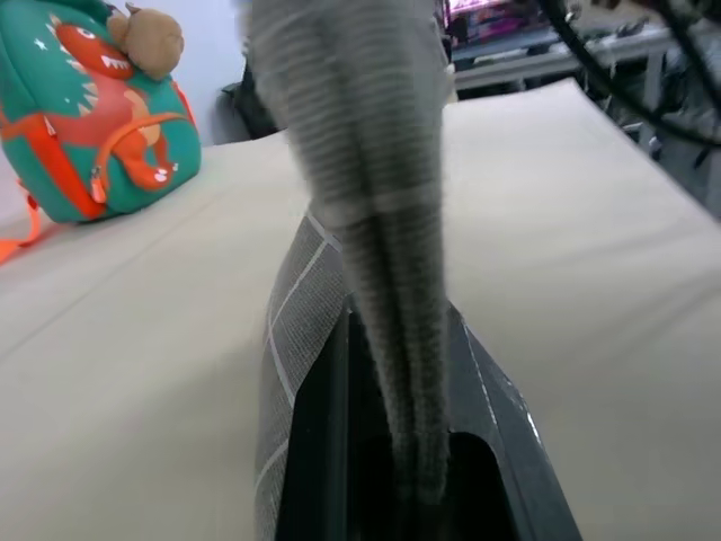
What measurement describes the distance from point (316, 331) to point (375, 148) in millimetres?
51

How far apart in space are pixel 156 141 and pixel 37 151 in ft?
0.38

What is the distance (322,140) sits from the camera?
0.06 metres

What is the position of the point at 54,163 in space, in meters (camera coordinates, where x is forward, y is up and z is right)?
(0.459, 0.113, -0.316)

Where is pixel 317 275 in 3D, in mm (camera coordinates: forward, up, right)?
(111, -1, -10)

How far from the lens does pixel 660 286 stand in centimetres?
19.2

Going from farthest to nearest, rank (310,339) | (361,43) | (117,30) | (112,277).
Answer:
1. (117,30)
2. (112,277)
3. (310,339)
4. (361,43)

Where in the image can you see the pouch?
[361,214]

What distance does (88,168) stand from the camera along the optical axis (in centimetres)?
47.0

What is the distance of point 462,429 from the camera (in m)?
0.06

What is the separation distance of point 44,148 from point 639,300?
1.747 ft

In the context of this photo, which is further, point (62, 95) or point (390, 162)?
point (62, 95)

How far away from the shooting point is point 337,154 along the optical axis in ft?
0.19

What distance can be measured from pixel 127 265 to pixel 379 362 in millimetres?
374

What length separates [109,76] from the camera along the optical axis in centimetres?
48.4

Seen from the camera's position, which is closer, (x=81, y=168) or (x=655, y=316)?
(x=655, y=316)

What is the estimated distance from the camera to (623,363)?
0.522 ft

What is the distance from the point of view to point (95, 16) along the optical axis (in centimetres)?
49.5
